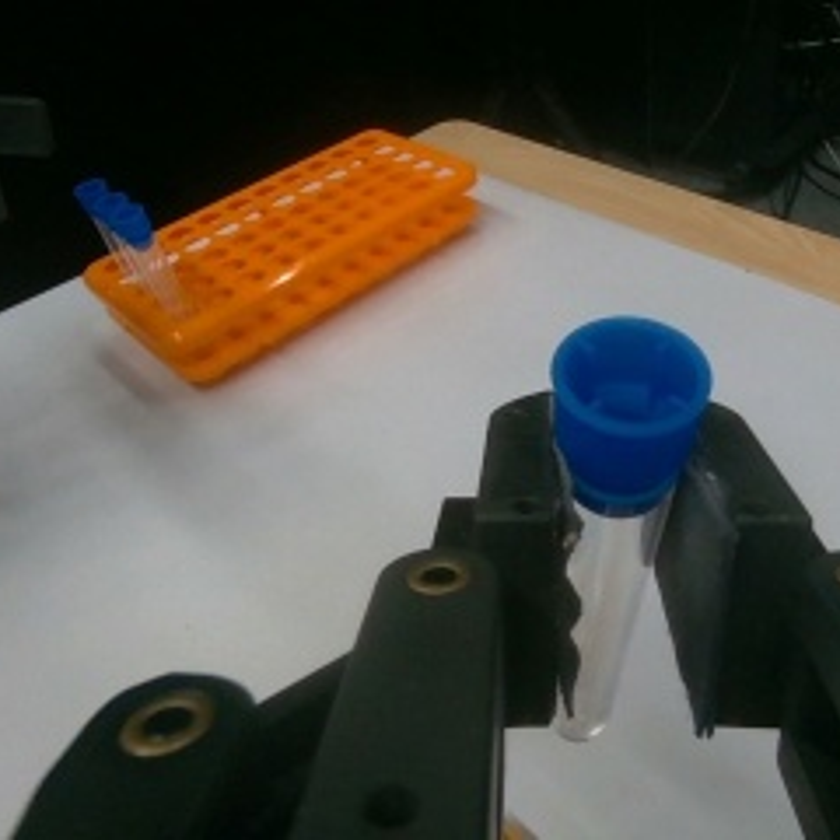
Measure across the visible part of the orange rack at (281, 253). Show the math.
Actual span: about 24.2 cm
Edge pixels: (130, 332), (465, 165)
Span in pixels = sqrt((465 - 130)^2 + (332 - 165)^2) = 374 px
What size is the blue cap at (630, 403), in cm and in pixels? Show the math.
Actual span: about 2.2 cm
Edge pixels: (630, 316), (630, 512)
Span in pixels = 512 - 316 = 196 px
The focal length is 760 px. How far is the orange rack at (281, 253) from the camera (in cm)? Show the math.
Distance from the camera = focal length * actual span / span in pixels = 760 * 24.2 / 374 = 49.2 cm
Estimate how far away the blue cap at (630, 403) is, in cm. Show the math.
Distance from the camera = focal length * actual span / span in pixels = 760 * 2.2 / 196 = 8.5 cm
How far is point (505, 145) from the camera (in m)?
0.690
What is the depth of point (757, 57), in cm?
149.8
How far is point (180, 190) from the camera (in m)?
1.156
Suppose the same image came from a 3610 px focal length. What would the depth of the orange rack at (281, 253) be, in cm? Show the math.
Distance from the camera = focal length * actual span / span in pixels = 3610 * 24.2 / 374 = 233.6 cm
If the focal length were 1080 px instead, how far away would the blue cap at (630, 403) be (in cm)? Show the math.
Distance from the camera = focal length * actual span / span in pixels = 1080 * 2.2 / 196 = 12.1 cm
